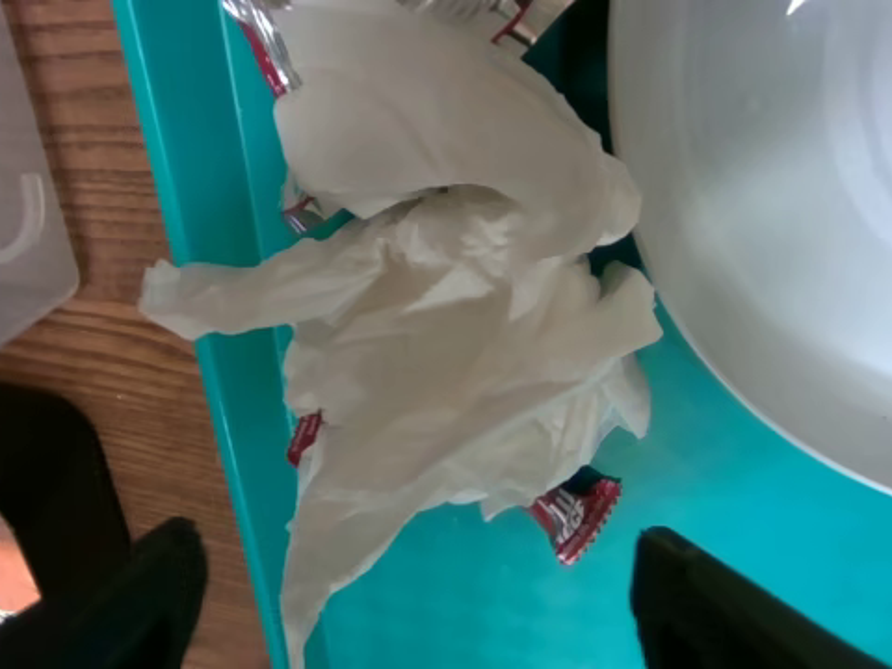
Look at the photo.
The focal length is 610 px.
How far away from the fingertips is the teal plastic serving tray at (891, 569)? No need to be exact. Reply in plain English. Estimated at 13 cm.
